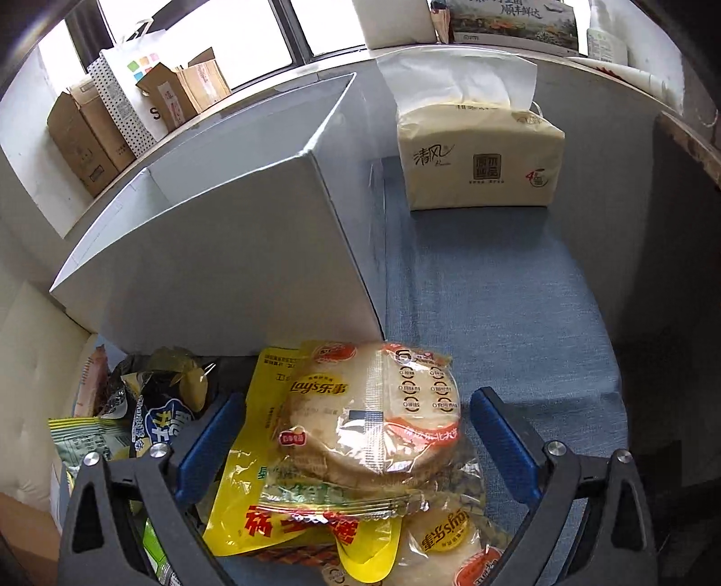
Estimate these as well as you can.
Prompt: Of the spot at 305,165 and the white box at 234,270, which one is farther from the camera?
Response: white box at 234,270

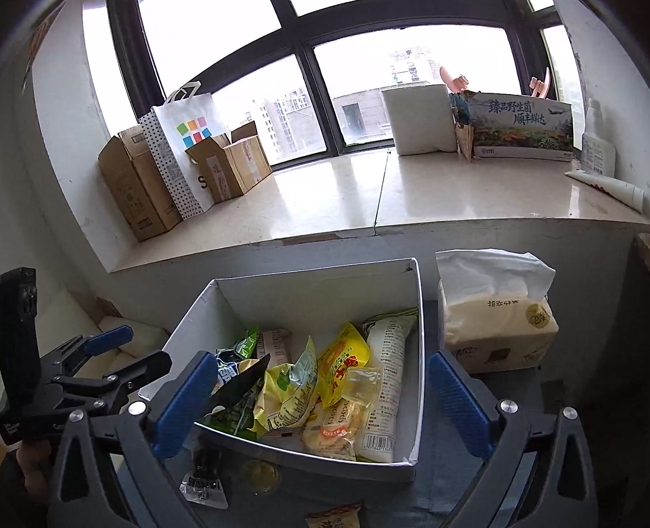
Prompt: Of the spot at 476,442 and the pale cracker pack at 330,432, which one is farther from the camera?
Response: pale cracker pack at 330,432

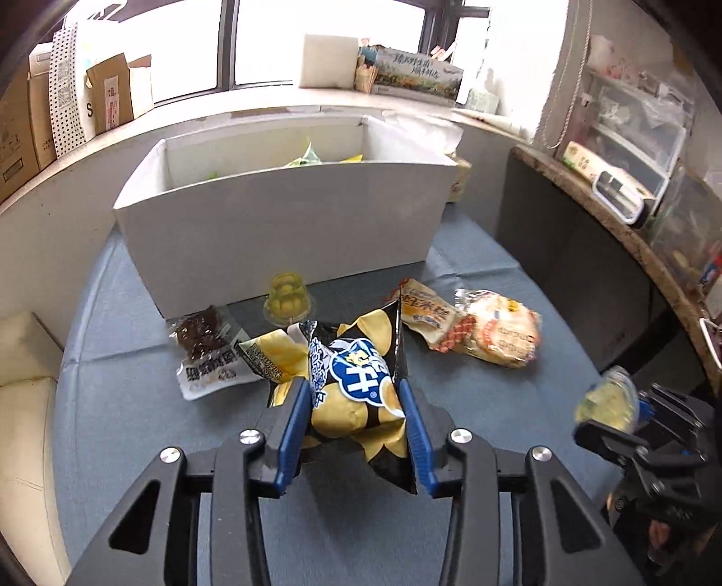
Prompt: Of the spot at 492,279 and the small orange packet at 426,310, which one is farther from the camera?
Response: spot at 492,279

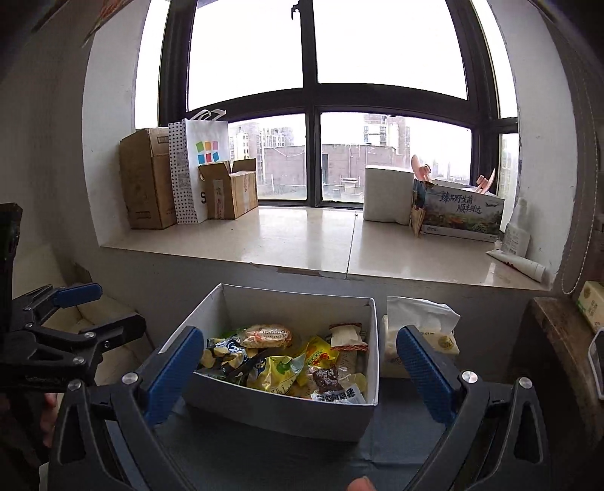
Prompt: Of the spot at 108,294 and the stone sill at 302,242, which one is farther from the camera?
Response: spot at 108,294

